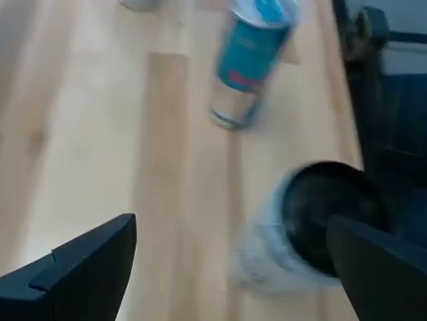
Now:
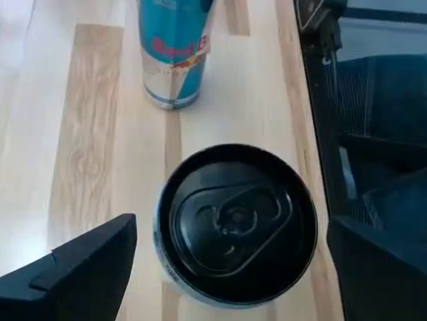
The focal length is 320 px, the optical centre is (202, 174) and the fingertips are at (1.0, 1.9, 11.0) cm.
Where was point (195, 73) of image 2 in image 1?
[257, 98]
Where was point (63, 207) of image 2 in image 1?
[142, 205]
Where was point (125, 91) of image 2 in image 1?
[191, 111]
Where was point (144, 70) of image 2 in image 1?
[213, 95]
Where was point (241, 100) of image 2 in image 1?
[292, 121]
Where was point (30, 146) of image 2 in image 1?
[114, 154]
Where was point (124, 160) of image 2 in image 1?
[192, 169]
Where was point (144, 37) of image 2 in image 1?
[221, 70]
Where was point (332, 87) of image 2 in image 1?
[375, 109]
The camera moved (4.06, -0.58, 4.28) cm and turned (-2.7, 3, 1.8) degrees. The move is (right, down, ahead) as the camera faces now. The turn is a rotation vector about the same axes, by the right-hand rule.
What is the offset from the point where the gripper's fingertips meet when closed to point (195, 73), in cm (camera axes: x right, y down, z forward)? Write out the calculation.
Same point in image 1: (257, 98)
Lens distortion: small
With the camera's turn undone = (257, 98) rotated by (2.7, -3, -1.8) degrees = (238, 81)
Disparity in x = 238 - 195 = 43 px
Pixels from centre = 238 - 202 = 36 px
Depth = (focal length * move right - pixels from centre * move ahead) / disparity = (320 * 4.06 - 36 * 4.28) / 43 = (1299.2 - 154.08) / 43 = 1145.12 / 43 = 26.6 cm
Right of the camera = (x - centre x) * depth / focal length = (195 - 202) * 26.6 / 320 = -0.6 cm
Down from the camera = (y - centre y) * depth / focal length = (73 - 174) * 26.6 / 320 = -8.4 cm
From the fingertips = (right, down, depth) - fingertips = (-0.6, -8.4, 26.6) - (1.0, 1.9, 11.0) = (-1.6, -10.3, 15.6) cm
Between the fingers? no
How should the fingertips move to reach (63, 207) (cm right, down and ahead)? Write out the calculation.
Same point in image 1: (142, 205)
Lens distortion: small
With the camera's turn undone = (142, 205) rotated by (2.7, -3, -1.8) degrees = (125, 192)
Disparity in x = 125 - 63 = 62 px
Pixels from centre = 125 - 202 = -77 px
Depth = (focal length * move right - pixels from centre * move ahead) / disparity = (320 * 4.06 - (-77) * 4.28) / 62 = (1299.2 - (-329.56)) / 62 = 1628.76 / 62 = 26.3 cm
Right of the camera = (x - centre x) * depth / focal length = (63 - 202) * 26.3 / 320 = -11.4 cm
Down from the camera = (y - centre y) * depth / focal length = (207 - 174) * 26.3 / 320 = 2.7 cm
From the fingertips = (right, down, depth) - fingertips = (-11.4, 2.7, 26.3) - (1.0, 1.9, 11.0) = (-12.4, 0.8, 15.3) cm
Between the fingers? no
